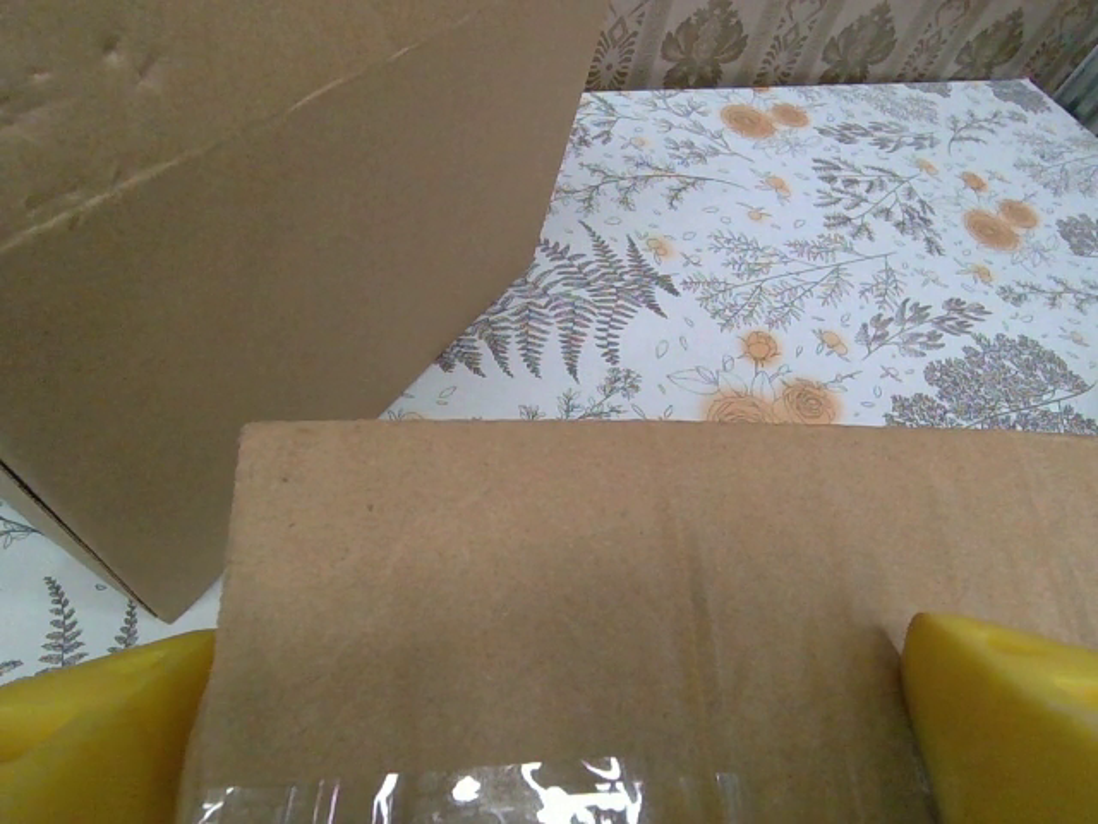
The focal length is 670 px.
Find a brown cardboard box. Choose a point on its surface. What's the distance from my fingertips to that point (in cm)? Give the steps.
Where the fingertips would meet: pixel (567, 657), depth ≈ 9.4 cm
Brown cardboard box: pixel (683, 599), depth ≈ 9.2 cm
Forward = object depth - fingertip depth = 9.2 - 9.4 = -0.2 cm
Right of the fingertips ≈ 1.6 cm
Down from the fingertips ≈ -0.8 cm
Straight-line distance = sqrt(forward^2 + right^2 + down^2) = sqrt((-0.2)^2 + 1.6^2 + (-0.8)^2) = 1.8 cm
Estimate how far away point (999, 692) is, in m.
0.07
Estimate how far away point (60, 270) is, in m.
0.11
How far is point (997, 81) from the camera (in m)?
0.59
